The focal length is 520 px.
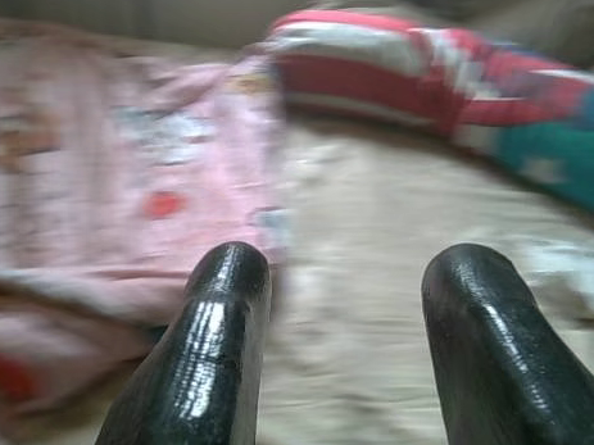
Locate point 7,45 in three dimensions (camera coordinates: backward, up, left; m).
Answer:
(-1.113, 0.372, 0.610)

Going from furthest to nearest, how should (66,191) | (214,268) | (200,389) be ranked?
(66,191) → (214,268) → (200,389)

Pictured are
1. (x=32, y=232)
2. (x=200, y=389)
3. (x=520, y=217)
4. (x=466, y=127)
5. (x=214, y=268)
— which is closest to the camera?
(x=200, y=389)

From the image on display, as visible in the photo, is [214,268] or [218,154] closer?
[214,268]

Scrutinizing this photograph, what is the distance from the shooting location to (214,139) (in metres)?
0.886

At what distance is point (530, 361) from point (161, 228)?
2.149ft

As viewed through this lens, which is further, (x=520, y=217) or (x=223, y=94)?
(x=223, y=94)

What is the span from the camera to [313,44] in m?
0.997

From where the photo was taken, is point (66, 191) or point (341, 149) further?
point (341, 149)

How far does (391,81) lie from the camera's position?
3.210 ft

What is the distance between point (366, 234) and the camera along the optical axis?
752mm

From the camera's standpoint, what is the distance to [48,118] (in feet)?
2.886

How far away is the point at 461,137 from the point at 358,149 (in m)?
0.192

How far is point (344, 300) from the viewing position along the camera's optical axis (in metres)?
0.627

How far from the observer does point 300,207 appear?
790mm

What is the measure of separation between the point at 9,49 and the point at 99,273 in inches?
32.16

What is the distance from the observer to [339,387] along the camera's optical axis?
519mm

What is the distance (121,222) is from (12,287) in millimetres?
202

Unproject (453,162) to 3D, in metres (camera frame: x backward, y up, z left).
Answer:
(-0.949, 0.111, -0.289)

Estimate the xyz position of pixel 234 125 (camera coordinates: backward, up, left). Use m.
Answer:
(-0.894, 0.166, 0.107)

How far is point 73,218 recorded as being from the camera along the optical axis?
2.134 feet

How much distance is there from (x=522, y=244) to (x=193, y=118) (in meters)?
0.608

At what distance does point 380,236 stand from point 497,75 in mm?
391
